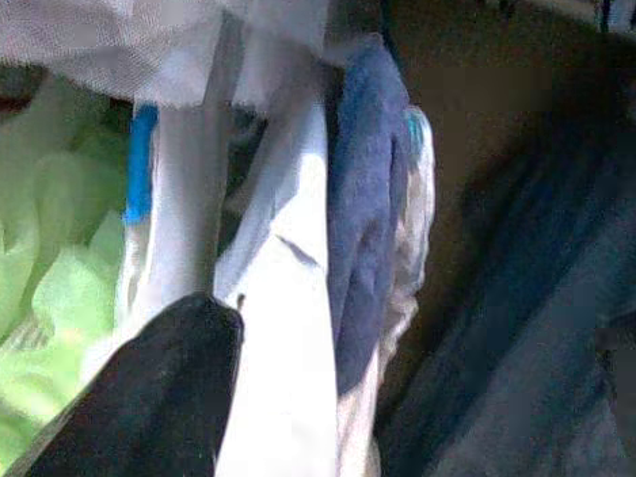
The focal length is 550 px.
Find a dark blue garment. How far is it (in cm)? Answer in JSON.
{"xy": [370, 153], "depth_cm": 19.2}
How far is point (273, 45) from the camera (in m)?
0.200
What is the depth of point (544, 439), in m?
0.365
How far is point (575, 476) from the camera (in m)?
0.337
